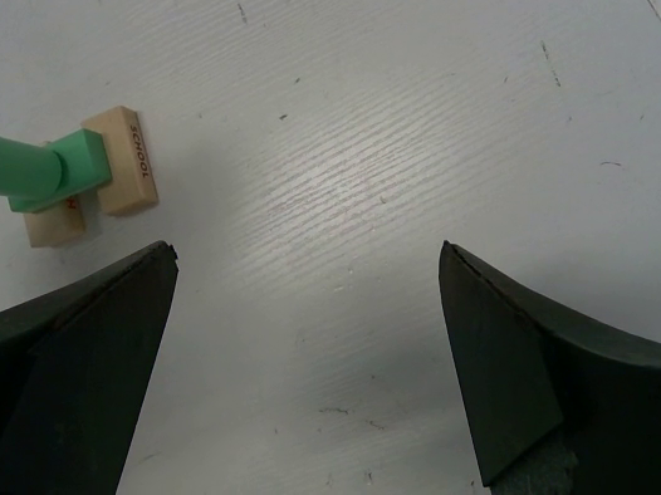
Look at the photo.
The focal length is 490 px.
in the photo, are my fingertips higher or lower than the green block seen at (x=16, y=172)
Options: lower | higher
lower
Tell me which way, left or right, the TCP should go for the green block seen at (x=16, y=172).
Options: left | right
left
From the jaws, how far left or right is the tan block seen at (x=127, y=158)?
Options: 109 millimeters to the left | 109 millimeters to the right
109 millimeters to the left
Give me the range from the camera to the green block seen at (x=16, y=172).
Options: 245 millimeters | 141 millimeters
245 millimeters
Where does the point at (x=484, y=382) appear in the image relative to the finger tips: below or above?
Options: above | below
below
